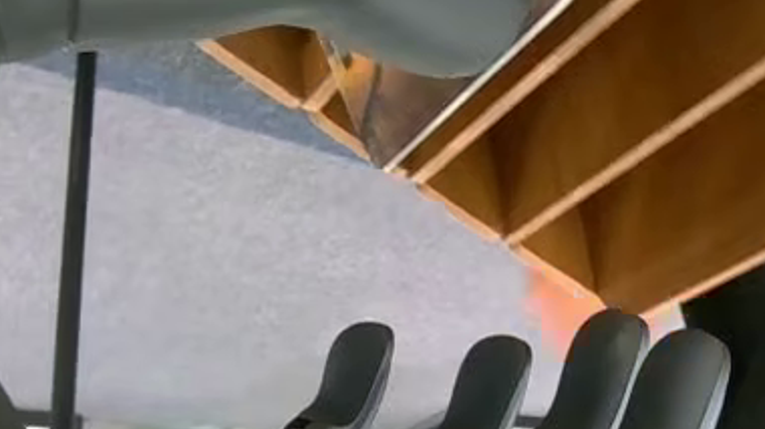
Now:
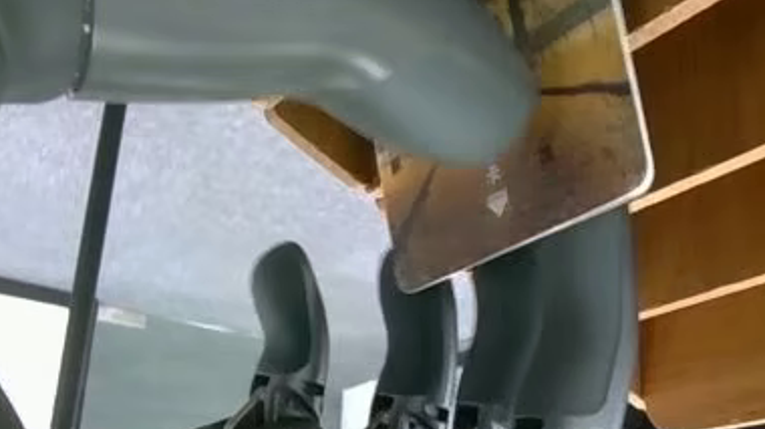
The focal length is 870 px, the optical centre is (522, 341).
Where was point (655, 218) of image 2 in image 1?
[581, 102]
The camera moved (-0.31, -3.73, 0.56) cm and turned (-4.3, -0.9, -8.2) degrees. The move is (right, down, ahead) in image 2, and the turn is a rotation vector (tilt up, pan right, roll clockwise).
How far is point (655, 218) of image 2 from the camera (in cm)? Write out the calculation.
Match in image 1: (581, 102)
Lens distortion: small
Without the rotation = (581, 102) rotated by (4.3, 0.9, 8.2) degrees = (635, 42)
Shift in y = 42 − 218 = -176 px
Pixels from centre = 42 − 341 = -299 px
Depth = (focal length × move down − pixels from centre × move ahead) / shift = (870 × (-3.73) − (-299) × 0.56) / (-176) = (-3245.1 − (-167.44)) / (-176) = -3077.66 / (-176) = 17.5 cm
